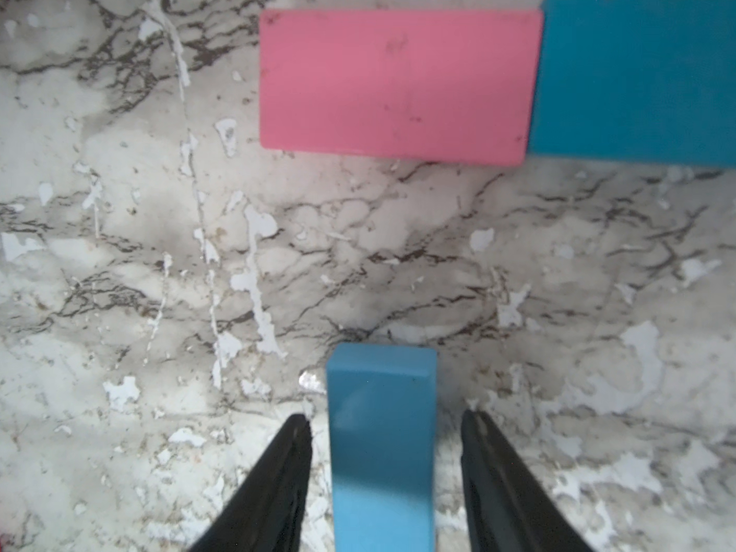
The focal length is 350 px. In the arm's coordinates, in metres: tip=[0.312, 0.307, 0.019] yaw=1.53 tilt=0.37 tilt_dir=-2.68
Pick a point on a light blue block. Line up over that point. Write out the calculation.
Light blue block: at (382, 446)
Where the gripper would land: (380, 437)
Error right in the picture ≈ 0.001 m
Error up in the picture ≈ 0.000 m
Picture right, in the arm's axes = (cos(yaw), sin(yaw)) = (cos(1.53), sin(1.53)) = (0.041, 0.999)
Picture up, in the arm's axes = (-sin(yaw), cos(yaw)) = (-0.999, 0.041)
Move = error right × picture right + error up × picture up = 0.001 × (0.041, 0.999) + 0.000 × (-0.999, 0.041) = (0.000, 0.001) m
Goal = tip + move = (0.312, 0.307) + (0.000, 0.001) = (0.312, 0.308) m
Distance to move = √(0.000² + 0.001²) = 0.001 m
Lined up to begin with (within 0.02 m)? 0.001 < 0.02, so yes
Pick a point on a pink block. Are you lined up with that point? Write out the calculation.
Pink block: at (398, 86)
Where the gripper would land: (380, 437)
Error right in the picture ≈ 0.005 m
Error up in the picture ≈ 0.082 m
Picture right, in the arm's axes = (cos(yaw), sin(yaw)) = (cos(1.53), sin(1.53)) = (0.041, 0.999)
Picture up, in the arm's axes = (-sin(yaw), cos(yaw)) = (-0.999, 0.041)
Move = error right × picture right + error up × picture up = 0.005 × (0.041, 0.999) + 0.082 × (-0.999, 0.041) = (-0.082, 0.008) m
Goal = tip + move = (0.312, 0.307) + (-0.082, 0.008) = (0.230, 0.315) m
Distance to move = √((-0.082)² + 0.008²) = 0.082 m
Lined up (within 0.02 m)? 0.082 ≥ 0.02, so no
